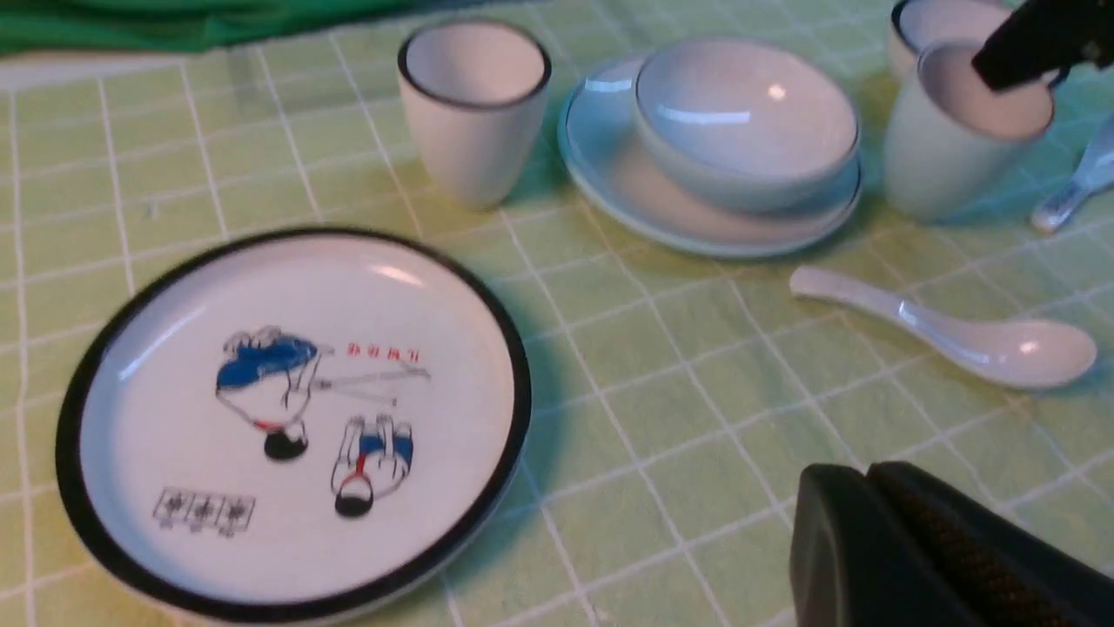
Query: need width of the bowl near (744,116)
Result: 13 centimeters.
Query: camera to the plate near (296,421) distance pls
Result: 34 centimeters.
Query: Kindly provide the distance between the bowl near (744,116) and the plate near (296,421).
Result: 32 centimeters.
